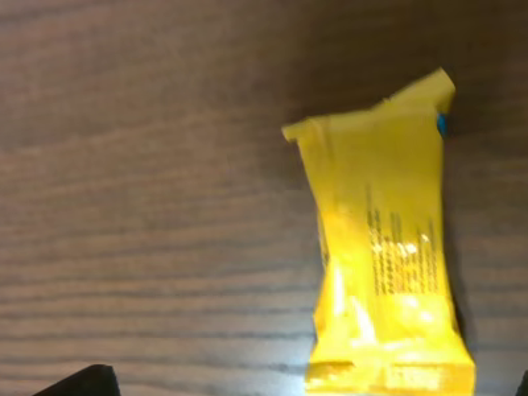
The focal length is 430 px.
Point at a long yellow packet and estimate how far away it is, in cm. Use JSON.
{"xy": [391, 351], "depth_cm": 16.0}
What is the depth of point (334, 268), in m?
0.155
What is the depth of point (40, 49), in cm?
19.5
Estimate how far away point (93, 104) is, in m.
0.193
